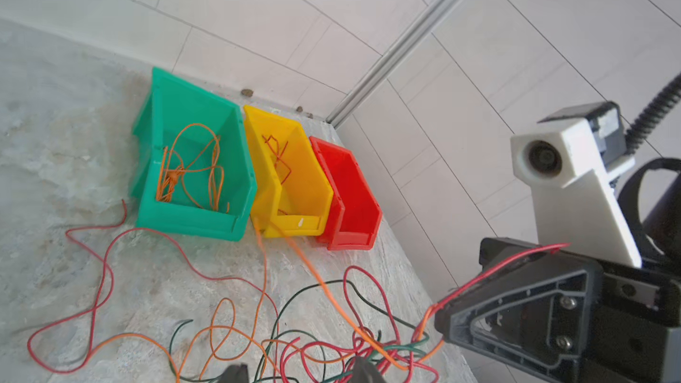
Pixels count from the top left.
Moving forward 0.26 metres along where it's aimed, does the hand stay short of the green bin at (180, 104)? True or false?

True.

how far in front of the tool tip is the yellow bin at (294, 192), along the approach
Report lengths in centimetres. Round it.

41 centimetres.

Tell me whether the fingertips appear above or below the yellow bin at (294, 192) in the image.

Below.

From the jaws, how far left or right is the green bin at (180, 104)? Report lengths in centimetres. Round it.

Left by 16 centimetres.

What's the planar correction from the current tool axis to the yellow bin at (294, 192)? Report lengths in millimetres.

Left by 13 millimetres / down by 148 millimetres.

